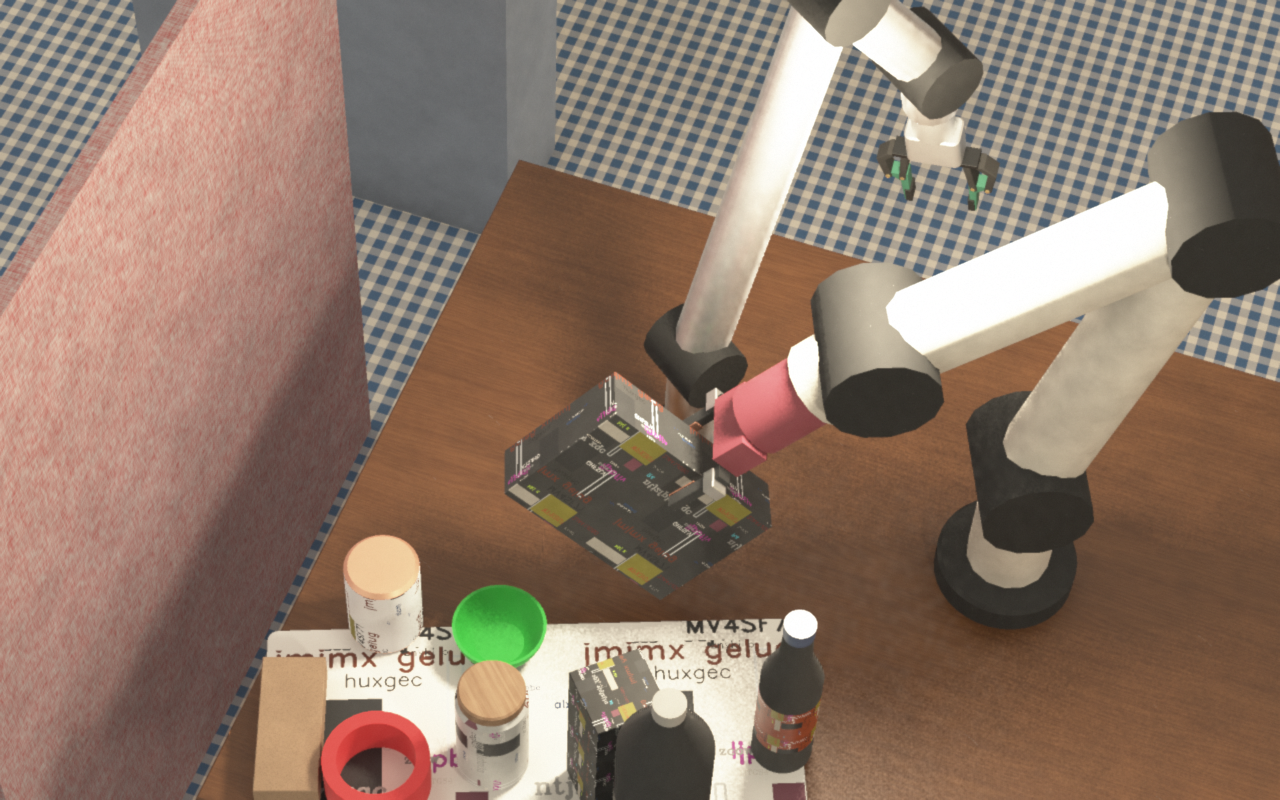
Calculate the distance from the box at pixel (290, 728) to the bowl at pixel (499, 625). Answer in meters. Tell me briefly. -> 0.24 m or so.
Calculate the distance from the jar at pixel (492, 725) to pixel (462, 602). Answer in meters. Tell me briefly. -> 0.21 m or so.
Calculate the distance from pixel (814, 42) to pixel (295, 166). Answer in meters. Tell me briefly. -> 0.83 m or so.
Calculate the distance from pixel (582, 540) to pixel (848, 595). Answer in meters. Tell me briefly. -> 0.31 m or so.
